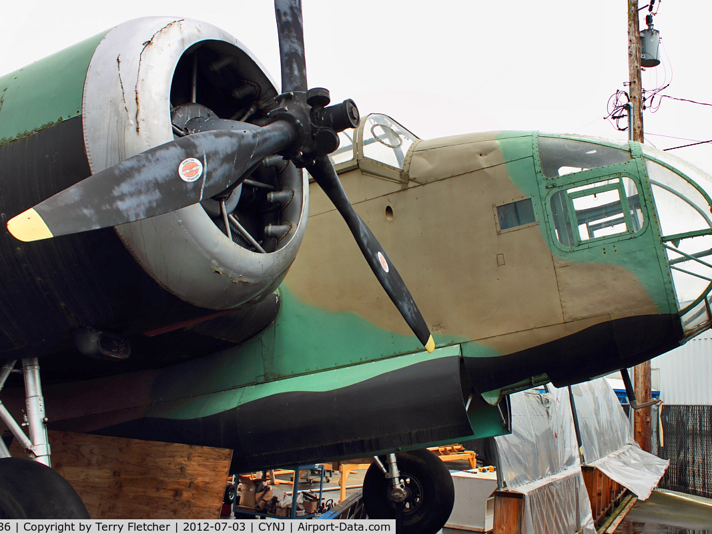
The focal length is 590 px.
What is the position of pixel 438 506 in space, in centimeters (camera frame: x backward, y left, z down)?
(-588, -84, 242)

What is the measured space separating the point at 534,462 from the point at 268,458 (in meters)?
4.88

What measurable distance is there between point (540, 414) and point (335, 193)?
6.55 m

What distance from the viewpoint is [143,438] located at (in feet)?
15.6

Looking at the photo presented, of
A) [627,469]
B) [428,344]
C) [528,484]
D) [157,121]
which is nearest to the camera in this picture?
[157,121]

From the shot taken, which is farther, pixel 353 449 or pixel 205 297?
pixel 353 449

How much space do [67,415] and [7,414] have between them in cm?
161

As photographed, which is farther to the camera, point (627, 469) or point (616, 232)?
point (627, 469)

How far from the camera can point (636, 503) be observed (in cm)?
1355

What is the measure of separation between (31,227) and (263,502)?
20.6ft

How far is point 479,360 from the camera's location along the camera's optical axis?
4240mm

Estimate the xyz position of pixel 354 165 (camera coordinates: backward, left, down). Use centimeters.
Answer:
(-478, 1, -83)

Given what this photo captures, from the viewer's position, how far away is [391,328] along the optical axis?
4517 mm

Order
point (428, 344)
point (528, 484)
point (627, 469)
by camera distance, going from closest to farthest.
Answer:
point (428, 344) < point (528, 484) < point (627, 469)

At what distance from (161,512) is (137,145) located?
9.17ft

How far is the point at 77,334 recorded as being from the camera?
3.53 m

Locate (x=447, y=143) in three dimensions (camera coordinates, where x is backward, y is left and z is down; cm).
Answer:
(-464, -73, -98)

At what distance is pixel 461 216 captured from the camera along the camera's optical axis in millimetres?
4396

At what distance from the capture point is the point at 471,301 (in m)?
4.32

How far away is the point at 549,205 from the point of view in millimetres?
4151

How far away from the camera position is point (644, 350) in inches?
157

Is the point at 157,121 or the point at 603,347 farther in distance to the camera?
the point at 603,347

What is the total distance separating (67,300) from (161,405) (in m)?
1.66
